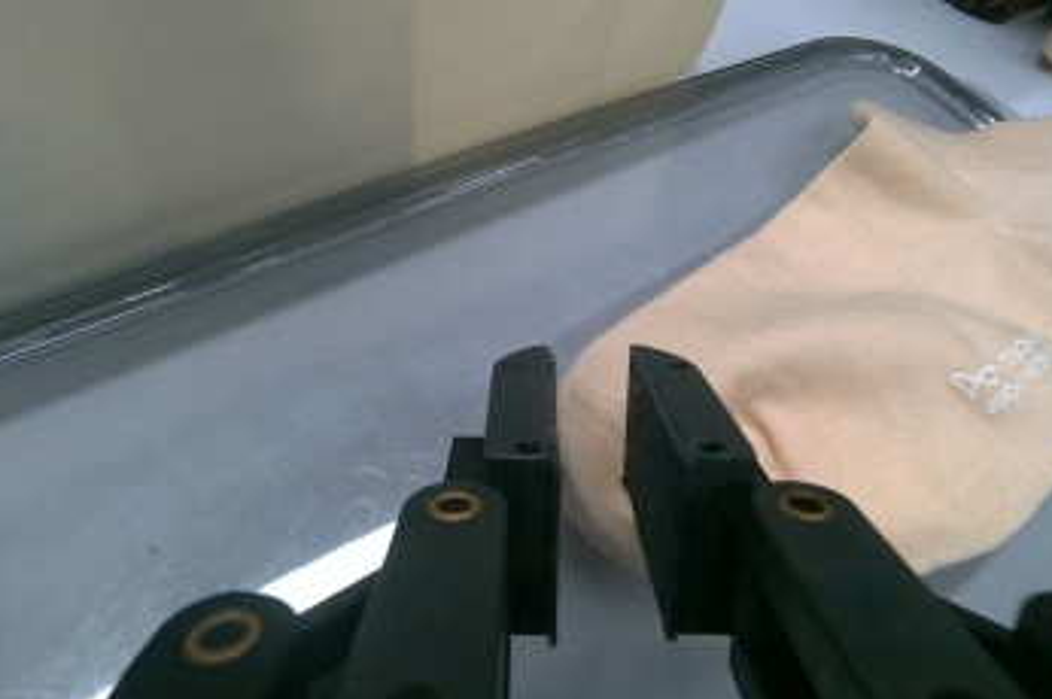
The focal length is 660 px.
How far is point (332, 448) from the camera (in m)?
0.128
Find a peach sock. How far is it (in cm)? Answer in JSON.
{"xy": [880, 317], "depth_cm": 12.4}
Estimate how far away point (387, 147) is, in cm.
15.4
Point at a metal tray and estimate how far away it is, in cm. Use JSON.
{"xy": [180, 408], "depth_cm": 12.9}
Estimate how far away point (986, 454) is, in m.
0.112
